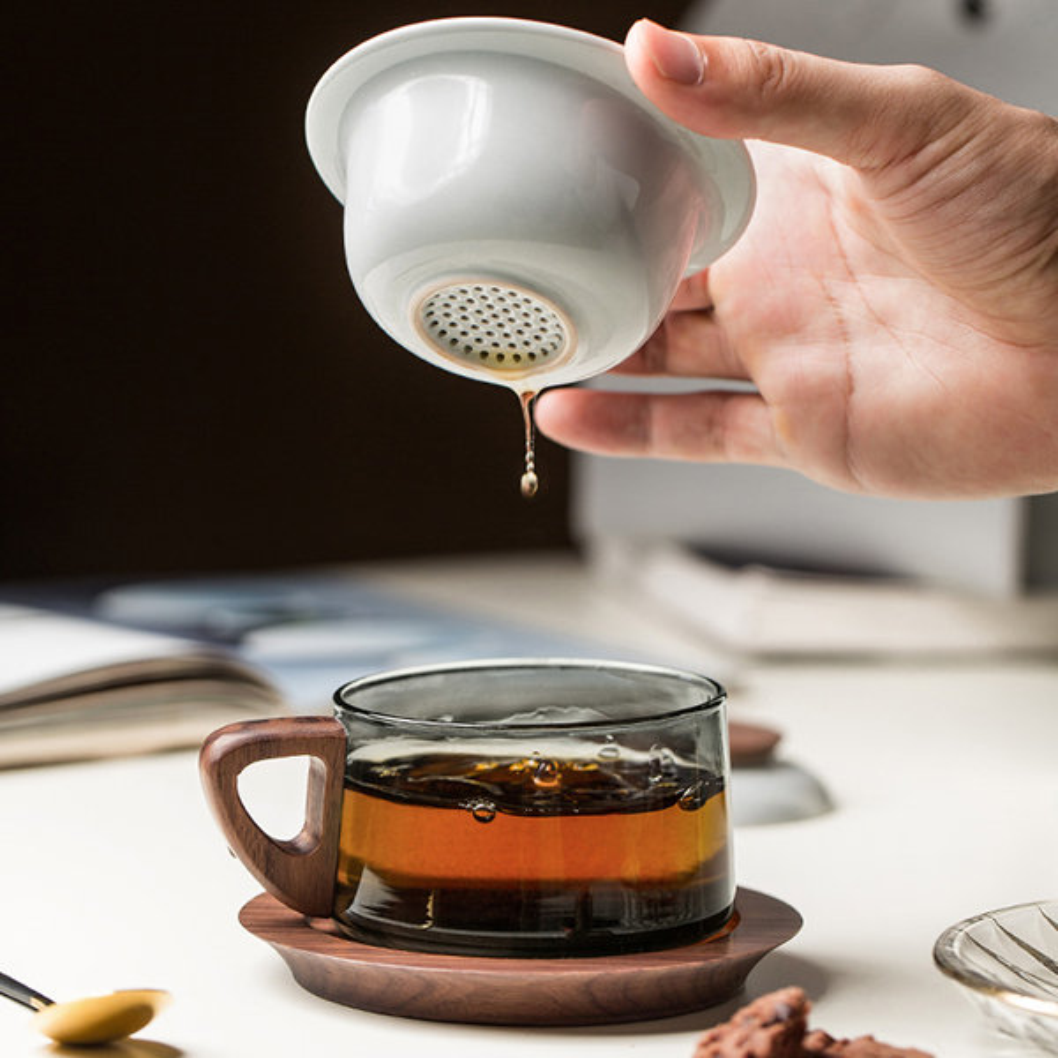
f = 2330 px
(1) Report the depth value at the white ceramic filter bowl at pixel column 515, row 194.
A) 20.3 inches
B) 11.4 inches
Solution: A) 20.3 inches
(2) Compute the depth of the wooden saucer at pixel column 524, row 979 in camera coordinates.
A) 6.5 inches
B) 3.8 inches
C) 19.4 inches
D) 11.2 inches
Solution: C) 19.4 inches
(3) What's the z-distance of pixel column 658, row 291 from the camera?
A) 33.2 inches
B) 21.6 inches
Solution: B) 21.6 inches
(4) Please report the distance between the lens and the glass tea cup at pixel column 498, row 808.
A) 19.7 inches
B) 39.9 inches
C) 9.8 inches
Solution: A) 19.7 inches
